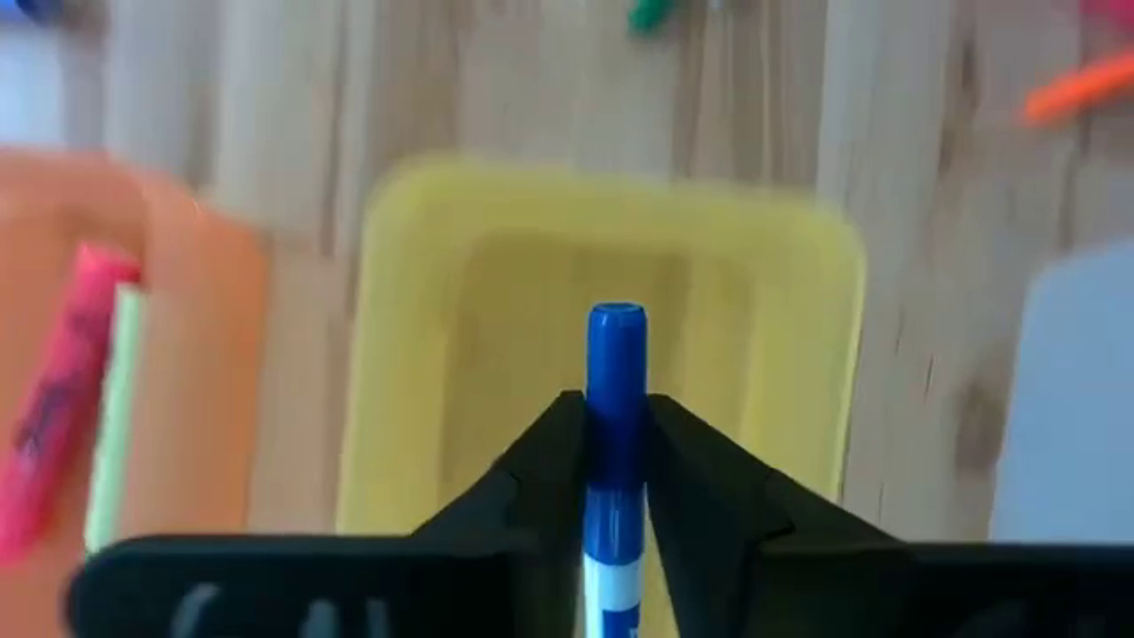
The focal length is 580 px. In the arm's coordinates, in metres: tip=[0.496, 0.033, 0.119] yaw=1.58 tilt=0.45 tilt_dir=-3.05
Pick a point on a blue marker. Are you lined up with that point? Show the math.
Blue marker: at (615, 326)
Where the gripper would land: (624, 425)
Offset right in the picture ≈ -0.003 m
Offset up in the picture ≈ 0.017 m
Picture right, in the arm's axes = (cos(yaw), sin(yaw)) = (cos(1.58), sin(1.58)) = (-0.009, 1.000)
Picture up, in the arm's axes = (-sin(yaw), cos(yaw)) = (-1.000, -0.009)
Move = offset right × picture right + offset up × picture up = -0.003 × (-0.009, 1.000) + 0.017 × (-1.000, -0.009) = (-0.017, -0.003) m
Goal = tip + move = (0.496, 0.033) + (-0.017, -0.003) = (0.479, 0.030) m
Distance to move = √((-0.017)² + (-0.003)²) = 0.017 m
Lined up (within 0.02 m)? 0.017 < 0.02, so yes
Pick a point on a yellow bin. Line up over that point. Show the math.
Yellow bin: at (502, 247)
Where the gripper would land: (624, 425)
Offset right in the picture ≈ -0.039 m
Offset up in the picture ≈ 0.056 m
Picture right, in the arm's axes = (cos(yaw), sin(yaw)) = (cos(1.58), sin(1.58)) = (-0.009, 1.000)
Picture up, in the arm's axes = (-sin(yaw), cos(yaw)) = (-1.000, -0.009)
Move = offset right × picture right + offset up × picture up = -0.039 × (-0.009, 1.000) + 0.056 × (-1.000, -0.009) = (-0.056, -0.040) m
Goal = tip + move = (0.496, 0.033) + (-0.056, -0.040) = (0.440, -0.007) m
Distance to move = √((-0.056)² + (-0.040)²) = 0.069 m
Lined up already (within 0.02 m)? 0.069 ≥ 0.02, so no
